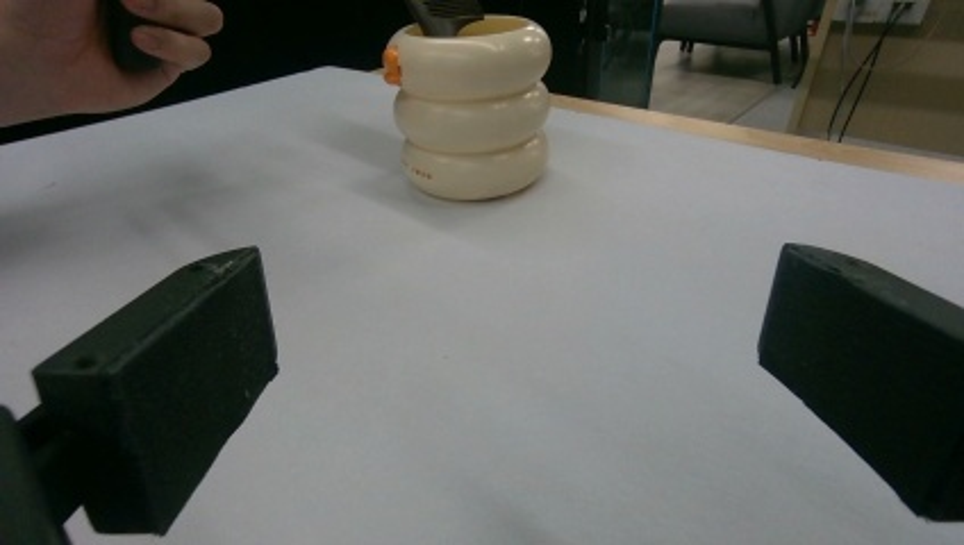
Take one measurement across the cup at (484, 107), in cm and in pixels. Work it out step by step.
Real size ≈ 9.6 cm
Opposite edges: (394, 107), (549, 107)
Size in the image = 549 - 394 = 155 px
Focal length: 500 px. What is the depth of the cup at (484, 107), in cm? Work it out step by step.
Distance = focal length * real size / size in the image = 500 * 9.6 / 155 = 31.0 cm
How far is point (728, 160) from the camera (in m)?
0.360
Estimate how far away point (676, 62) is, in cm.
341.8
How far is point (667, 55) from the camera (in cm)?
360.7
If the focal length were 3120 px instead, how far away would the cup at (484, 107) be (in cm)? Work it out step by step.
Distance = focal length * real size / size in the image = 3120 * 9.6 / 155 = 193.2 cm
